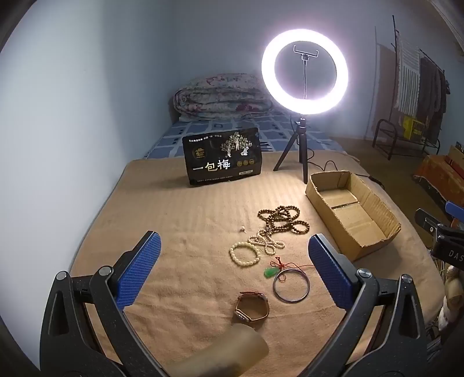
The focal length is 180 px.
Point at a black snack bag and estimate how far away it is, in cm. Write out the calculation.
Location: (228, 155)
Edges: (185, 161), (260, 150)
Apparent size = √((260 - 185)² + (161 - 150)²) = 76 px
Physical size ≈ 23.3 cm
Depth = focal length × physical size / apparent size = 180 × 23.3 / 76 = 55.2 cm
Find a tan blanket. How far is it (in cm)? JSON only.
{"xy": [184, 304], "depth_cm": 25.3}
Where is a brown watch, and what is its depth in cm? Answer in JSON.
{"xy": [252, 308], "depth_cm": 24.8}
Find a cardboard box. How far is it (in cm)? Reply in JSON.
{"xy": [358, 220], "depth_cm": 37.9}
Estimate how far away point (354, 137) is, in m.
1.821
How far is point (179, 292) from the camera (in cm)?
27.3
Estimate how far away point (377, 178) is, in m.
1.115
